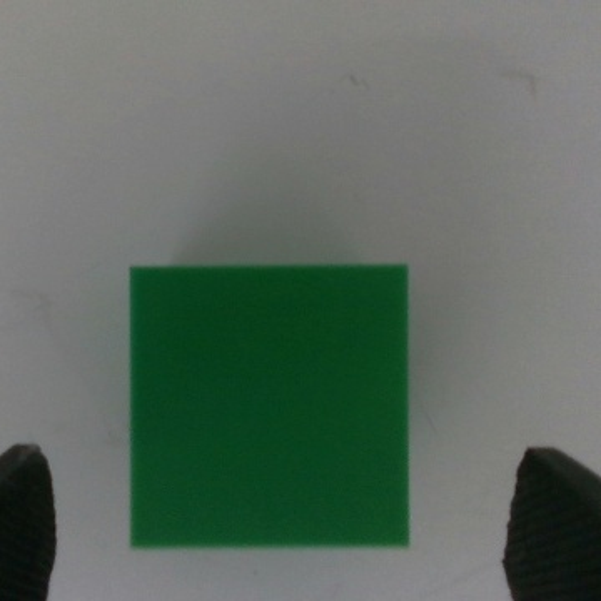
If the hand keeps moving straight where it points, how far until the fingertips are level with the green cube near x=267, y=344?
2.6 centimetres

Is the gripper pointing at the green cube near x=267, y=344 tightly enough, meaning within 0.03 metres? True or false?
true

